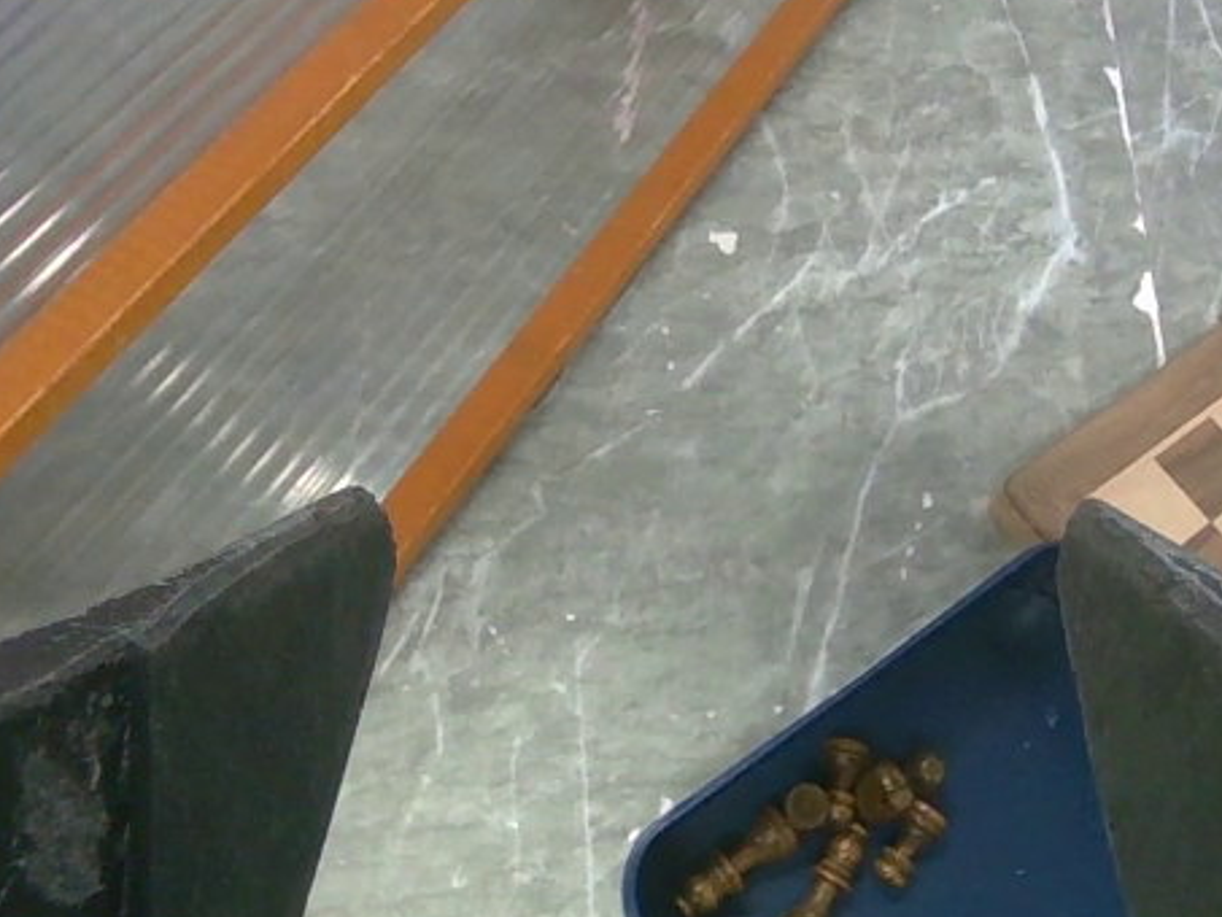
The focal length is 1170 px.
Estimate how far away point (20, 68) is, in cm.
32.3
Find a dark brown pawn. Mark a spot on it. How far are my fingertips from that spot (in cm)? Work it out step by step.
Where the fingertips would meet: pixel (720, 514), depth ≈ 14.9 cm
Dark brown pawn: pixel (767, 848), depth ≈ 36.1 cm
Forward = object depth − fingertip depth = 36.1 − 14.9 = 21.2 cm
Right of the fingertips ≈ 0.6 cm
Down from the fingertips ≈ 12.9 cm
Distance = √(forward² + right² + down²) = √(21.2² + 0.6² + 12.9²) = 24.8 cm
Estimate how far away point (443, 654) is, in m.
0.398
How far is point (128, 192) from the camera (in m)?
0.307
